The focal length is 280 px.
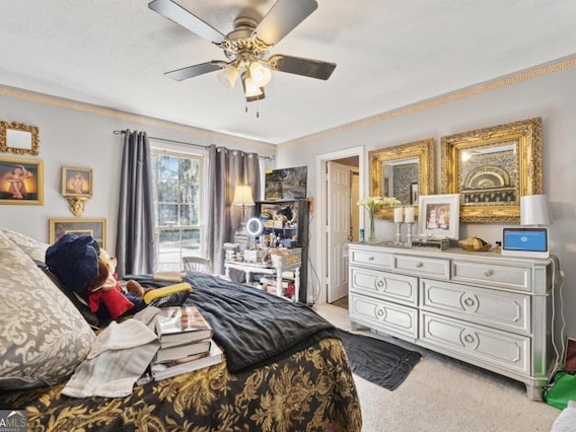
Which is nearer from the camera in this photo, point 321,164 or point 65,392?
point 65,392

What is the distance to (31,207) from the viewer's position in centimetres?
268

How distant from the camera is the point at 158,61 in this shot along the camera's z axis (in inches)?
84.5

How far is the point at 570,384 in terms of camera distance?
74.5 inches

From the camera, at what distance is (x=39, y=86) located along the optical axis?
257 cm

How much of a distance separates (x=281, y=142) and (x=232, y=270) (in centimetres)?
219

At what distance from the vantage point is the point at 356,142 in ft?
11.7

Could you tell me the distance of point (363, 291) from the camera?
2.94 m

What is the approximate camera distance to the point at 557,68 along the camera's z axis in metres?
2.16

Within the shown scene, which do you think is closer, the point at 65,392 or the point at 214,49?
the point at 65,392

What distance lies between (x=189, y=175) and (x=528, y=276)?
12.2ft

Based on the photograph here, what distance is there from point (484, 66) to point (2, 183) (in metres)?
4.30

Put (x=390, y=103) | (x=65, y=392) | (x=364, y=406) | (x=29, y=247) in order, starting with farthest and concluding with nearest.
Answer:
(x=390, y=103) → (x=364, y=406) → (x=29, y=247) → (x=65, y=392)

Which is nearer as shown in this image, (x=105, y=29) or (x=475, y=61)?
(x=105, y=29)

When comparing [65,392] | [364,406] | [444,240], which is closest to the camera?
[65,392]

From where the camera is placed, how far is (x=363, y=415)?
1.85 m

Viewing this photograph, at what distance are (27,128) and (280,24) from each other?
8.98 ft

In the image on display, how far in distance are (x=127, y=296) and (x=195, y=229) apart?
248cm

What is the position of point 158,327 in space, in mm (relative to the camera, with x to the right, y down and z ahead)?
(-507, 435, 1089)

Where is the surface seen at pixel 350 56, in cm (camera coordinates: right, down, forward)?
(47, -121, 210)

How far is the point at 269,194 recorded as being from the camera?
4455mm

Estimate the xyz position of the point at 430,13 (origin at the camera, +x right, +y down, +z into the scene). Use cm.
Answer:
(85, -120, 165)

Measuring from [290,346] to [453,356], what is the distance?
6.01 feet
